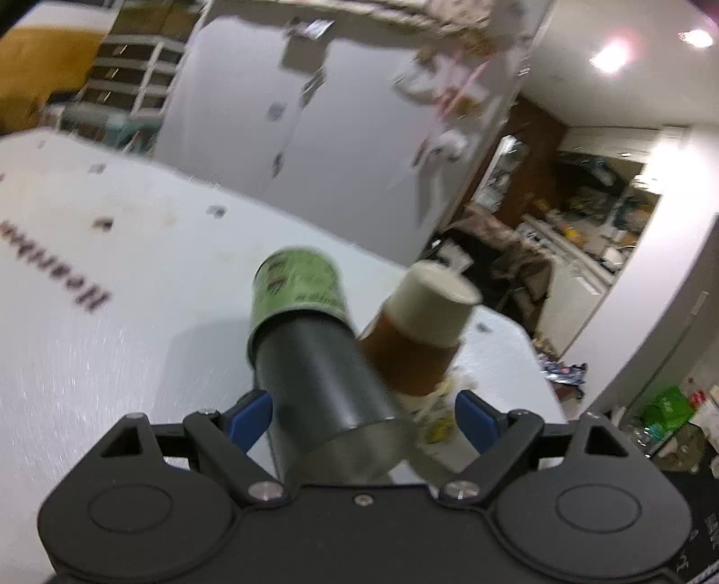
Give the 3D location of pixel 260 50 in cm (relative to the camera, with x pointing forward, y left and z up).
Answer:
(83.1, 35.7, 88.4)

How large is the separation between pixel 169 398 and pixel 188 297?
0.359 ft

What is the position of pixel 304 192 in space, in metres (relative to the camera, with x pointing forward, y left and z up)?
(1.062, 0.210, 0.403)

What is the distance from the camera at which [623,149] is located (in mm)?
1607

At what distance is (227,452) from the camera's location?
0.069 metres

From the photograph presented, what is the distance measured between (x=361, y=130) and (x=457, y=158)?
0.311m

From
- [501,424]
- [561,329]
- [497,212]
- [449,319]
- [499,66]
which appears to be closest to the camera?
[501,424]

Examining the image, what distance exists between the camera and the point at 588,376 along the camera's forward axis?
136.2 cm

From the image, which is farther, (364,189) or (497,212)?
(497,212)

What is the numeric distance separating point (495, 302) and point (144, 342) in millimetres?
1063

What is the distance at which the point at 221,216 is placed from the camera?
0.407 m

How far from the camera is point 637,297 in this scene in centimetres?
119.2

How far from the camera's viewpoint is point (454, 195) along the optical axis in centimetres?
101.0

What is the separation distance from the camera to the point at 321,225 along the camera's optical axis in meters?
1.109

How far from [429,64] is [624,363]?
1.417 metres

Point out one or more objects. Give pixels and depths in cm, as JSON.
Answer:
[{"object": "brown sleeve", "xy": [408, 361], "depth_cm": 22.7}]

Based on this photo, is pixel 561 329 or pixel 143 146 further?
pixel 561 329

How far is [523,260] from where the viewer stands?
3.376ft
